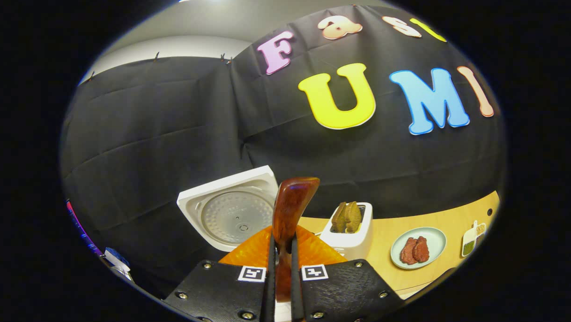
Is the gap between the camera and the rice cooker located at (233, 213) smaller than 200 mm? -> No
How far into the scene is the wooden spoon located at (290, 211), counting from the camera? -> The wooden spoon located at (290, 211) sits about 95 mm away.
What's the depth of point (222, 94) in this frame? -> The camera is 987 mm from point (222, 94).
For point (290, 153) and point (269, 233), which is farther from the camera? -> The more distant is point (290, 153).
